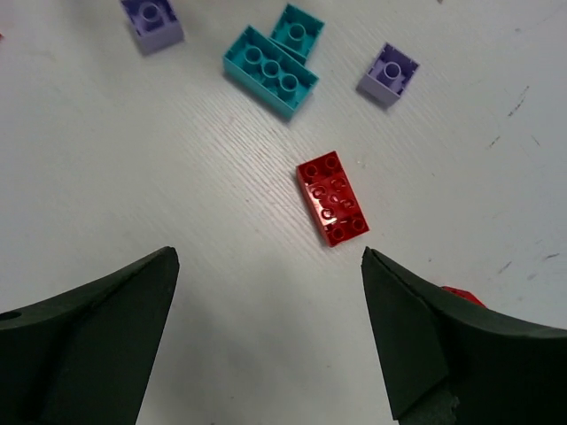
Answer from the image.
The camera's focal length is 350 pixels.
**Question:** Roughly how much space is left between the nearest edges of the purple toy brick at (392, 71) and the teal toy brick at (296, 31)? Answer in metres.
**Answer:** 0.04

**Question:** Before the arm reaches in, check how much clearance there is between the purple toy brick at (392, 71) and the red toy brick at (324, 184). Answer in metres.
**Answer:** 0.06

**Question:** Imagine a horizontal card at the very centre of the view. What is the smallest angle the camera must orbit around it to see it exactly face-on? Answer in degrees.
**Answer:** 7

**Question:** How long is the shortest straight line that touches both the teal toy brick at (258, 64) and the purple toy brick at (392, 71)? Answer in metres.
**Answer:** 0.04

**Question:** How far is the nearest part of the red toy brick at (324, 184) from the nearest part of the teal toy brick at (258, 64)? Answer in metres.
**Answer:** 0.04

